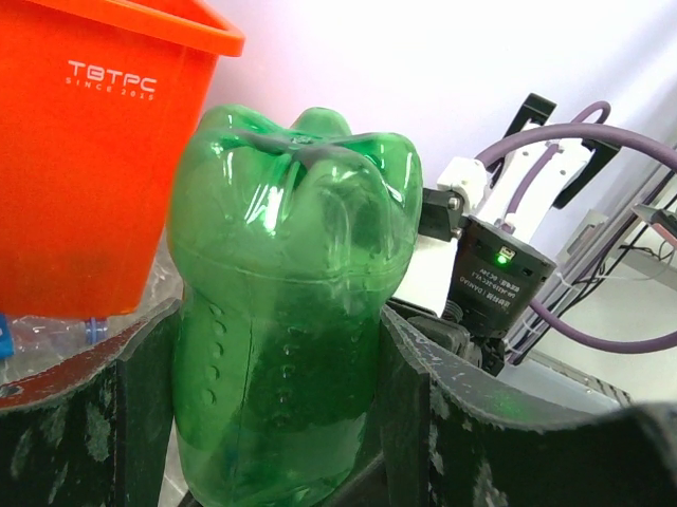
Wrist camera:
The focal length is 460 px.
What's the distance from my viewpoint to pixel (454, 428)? 0.073 m
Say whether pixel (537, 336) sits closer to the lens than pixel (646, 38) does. no
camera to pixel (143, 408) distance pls 0.100 m
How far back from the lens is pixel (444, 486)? 0.077 m
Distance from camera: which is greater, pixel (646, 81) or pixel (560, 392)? pixel (560, 392)
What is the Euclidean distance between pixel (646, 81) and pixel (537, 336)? 0.440 m
